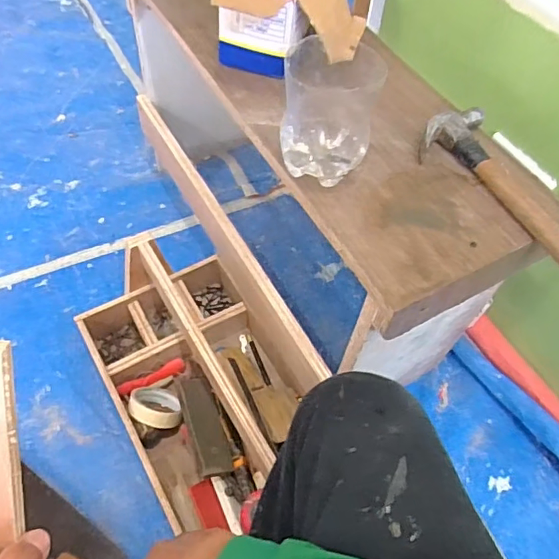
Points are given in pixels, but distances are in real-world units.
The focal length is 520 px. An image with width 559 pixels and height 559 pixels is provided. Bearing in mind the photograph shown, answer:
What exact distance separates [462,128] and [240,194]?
0.604m

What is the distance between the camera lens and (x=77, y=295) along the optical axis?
3.155 ft

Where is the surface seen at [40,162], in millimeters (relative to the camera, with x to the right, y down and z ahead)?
(-517, -254, 1131)

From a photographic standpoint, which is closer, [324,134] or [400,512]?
[400,512]

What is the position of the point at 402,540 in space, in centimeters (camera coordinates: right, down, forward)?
(9.9, 21.0, 42.1)

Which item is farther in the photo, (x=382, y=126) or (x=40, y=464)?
(x=40, y=464)

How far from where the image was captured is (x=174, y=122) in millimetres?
1076

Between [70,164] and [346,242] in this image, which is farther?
[70,164]

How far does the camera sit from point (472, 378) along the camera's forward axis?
90.5 centimetres

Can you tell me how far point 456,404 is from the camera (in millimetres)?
888

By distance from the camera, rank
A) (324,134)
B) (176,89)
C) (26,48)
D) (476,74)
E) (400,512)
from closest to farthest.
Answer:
(400,512) < (324,134) < (476,74) < (176,89) < (26,48)

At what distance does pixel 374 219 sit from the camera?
0.546 meters

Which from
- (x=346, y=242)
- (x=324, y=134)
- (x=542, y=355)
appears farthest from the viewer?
(x=542, y=355)

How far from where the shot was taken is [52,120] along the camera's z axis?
1.208 metres

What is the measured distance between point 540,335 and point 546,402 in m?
0.117

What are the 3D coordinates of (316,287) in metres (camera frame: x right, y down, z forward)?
(0.072, 0.016, 1.016)

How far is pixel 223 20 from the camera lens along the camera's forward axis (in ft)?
2.028

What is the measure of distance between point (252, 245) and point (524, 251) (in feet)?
1.927

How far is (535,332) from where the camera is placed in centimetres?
88.3

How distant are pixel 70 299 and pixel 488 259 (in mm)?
732

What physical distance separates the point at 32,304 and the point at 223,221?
38.8cm

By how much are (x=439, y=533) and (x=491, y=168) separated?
1.230 ft

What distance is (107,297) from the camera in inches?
38.26
